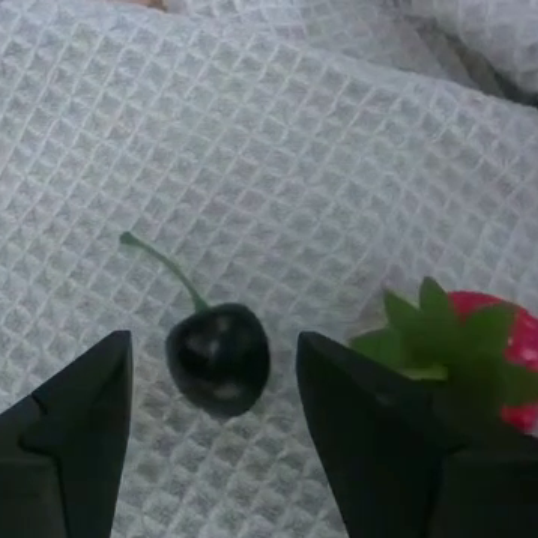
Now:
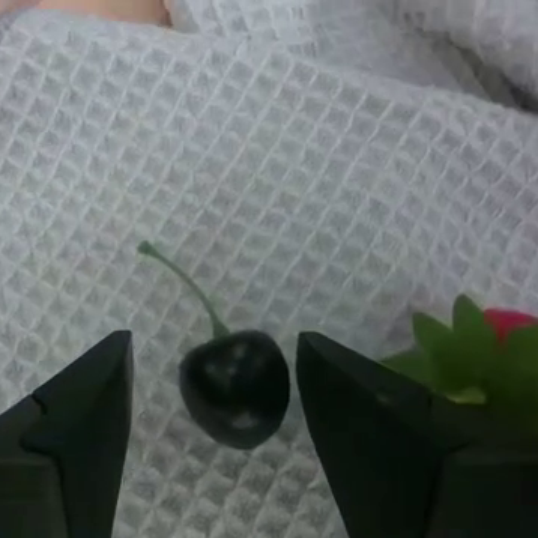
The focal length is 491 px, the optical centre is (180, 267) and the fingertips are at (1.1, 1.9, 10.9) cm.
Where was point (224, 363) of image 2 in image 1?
[206, 336]
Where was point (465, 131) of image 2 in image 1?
[444, 117]
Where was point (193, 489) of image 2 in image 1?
[168, 456]
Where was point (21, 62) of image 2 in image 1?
[11, 39]
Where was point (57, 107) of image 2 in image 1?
[46, 84]
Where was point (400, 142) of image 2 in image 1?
[380, 127]
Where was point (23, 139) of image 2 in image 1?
[12, 115]
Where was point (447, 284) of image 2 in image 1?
[421, 267]
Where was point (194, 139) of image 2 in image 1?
[179, 119]
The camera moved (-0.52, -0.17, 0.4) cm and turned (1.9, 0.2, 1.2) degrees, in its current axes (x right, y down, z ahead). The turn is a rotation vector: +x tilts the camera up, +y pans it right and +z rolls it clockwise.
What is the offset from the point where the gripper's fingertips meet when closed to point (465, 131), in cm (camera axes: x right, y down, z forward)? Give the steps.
Match in image 1: (444, 117)
Lens distortion: small
Without the rotation = (444, 117) rotated by (-1.9, -0.2, -1.2) degrees = (436, 129)
Disparity in x = 436 - 465 = -29 px
Pixels from centre = 436 - 180 = 256 px
Depth = (focal length * move right - pixels from centre * move ahead) / disparity = (491 * (-0.52) - 256 * 0.4) / (-29) = (-255.32 - 102.4) / (-29) = -357.72 / (-29) = 12.3 cm
Right of the camera = (x - centre x) * depth / focal length = (465 - 180) * 12.3 / 491 = 7.1 cm
Down from the camera = (y - centre y) * depth / focal length = (131 - 267) * 12.3 / 491 = -3.4 cm
Offset = (right, down, depth) - fingertips = (7.1, -3.4, 12.3) - (1.1, 1.9, 10.9) = (6.0, -5.3, 1.4) cm
Between the fingers? no
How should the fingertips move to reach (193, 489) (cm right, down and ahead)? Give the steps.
Match in image 1: (168, 456)
Lens distortion: small
Without the rotation = (168, 456) rotated by (-1.9, -0.2, -1.2) degrees = (170, 475)
Disparity in x = 170 - 193 = -23 px
Pixels from centre = 170 - 180 = -10 px
Depth = (focal length * move right - pixels from centre * move ahead) / disparity = (491 * (-0.52) - (-10) * 0.4) / (-23) = (-255.32 - (-4)) / (-23) = -251.32 / (-23) = 10.9 cm
Right of the camera = (x - centre x) * depth / focal length = (193 - 180) * 10.9 / 491 = 0.3 cm
Down from the camera = (y - centre y) * depth / focal length = (489 - 267) * 10.9 / 491 = 4.9 cm
Offset = (right, down, depth) - fingertips = (0.3, 4.9, 10.9) - (1.1, 1.9, 10.9) = (-0.8, 3.0, 0.0) cm
Between the fingers? no
